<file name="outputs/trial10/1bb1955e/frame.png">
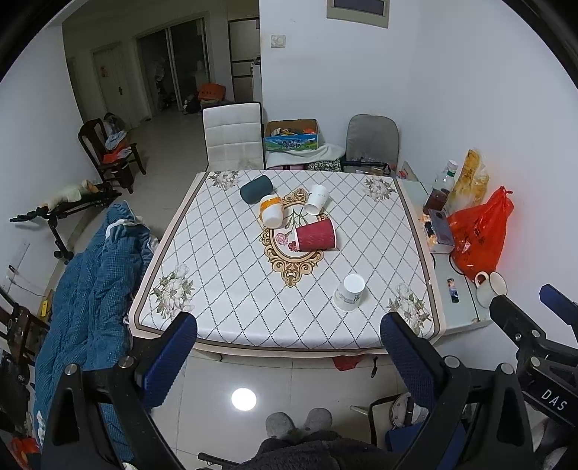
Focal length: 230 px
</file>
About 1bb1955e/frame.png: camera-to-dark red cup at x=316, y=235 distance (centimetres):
63.1
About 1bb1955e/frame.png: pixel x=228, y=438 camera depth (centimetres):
78.0
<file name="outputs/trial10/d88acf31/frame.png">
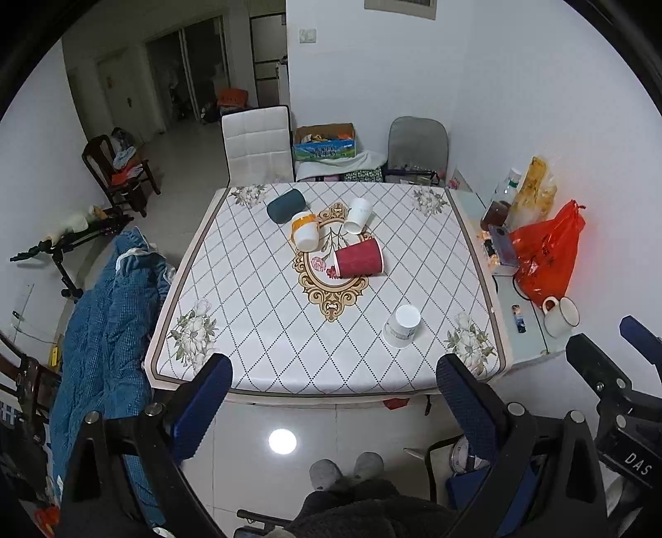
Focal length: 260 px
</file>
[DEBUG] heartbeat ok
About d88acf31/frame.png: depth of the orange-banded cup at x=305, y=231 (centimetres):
64.3
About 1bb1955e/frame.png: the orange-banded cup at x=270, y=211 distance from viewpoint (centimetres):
69.9
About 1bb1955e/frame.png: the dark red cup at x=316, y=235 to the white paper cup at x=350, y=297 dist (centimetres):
20.3
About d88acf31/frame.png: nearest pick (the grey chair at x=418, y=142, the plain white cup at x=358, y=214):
plain white cup
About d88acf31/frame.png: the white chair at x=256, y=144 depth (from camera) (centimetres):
129.6
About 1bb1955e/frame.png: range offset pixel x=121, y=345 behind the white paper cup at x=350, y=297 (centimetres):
26.4
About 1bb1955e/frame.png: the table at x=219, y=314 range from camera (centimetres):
53.9
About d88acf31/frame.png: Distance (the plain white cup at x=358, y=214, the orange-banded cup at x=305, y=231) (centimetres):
15.9
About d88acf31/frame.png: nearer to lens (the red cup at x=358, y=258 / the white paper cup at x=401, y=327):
white paper cup
